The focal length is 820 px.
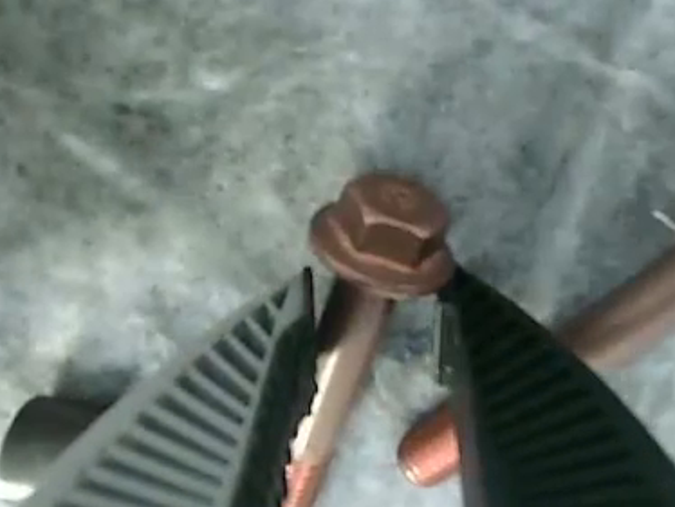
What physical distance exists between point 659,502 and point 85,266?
94mm

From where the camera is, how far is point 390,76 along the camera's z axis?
11.4 cm

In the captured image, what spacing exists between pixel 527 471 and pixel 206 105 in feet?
0.222

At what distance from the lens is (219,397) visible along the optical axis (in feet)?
0.338

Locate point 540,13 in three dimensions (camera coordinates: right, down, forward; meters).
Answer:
(0.027, -0.032, 0.106)

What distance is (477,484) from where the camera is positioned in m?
0.093

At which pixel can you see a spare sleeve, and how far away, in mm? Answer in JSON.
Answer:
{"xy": [40, 437], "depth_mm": 139}

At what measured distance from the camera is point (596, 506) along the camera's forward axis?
83 millimetres

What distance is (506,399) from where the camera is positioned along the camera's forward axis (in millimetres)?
99

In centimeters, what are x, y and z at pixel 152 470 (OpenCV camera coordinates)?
(-2.0, 2.4, 9.4)

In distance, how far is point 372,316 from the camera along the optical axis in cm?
12.1

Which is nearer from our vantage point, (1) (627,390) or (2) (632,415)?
(2) (632,415)

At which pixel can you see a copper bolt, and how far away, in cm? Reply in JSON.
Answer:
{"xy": [381, 235], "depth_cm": 10.8}

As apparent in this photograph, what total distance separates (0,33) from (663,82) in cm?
9.4

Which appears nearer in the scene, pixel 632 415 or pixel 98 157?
pixel 632 415

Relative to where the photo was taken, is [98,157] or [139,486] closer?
[139,486]

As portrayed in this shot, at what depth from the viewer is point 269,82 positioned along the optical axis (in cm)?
11.7

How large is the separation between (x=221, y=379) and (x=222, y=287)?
1.19 inches

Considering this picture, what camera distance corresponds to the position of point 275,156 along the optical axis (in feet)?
0.402
